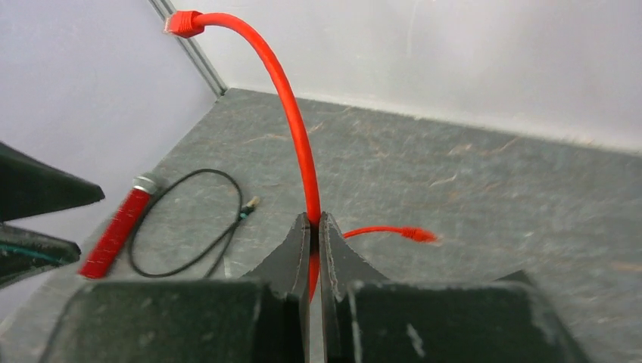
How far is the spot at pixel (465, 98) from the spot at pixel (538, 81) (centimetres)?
around 10.4 centimeters
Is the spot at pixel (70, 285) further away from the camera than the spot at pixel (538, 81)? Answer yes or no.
yes
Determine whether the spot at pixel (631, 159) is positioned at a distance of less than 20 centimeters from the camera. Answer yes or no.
no
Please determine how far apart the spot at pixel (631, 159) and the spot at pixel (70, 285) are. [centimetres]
around 91.0 centimeters
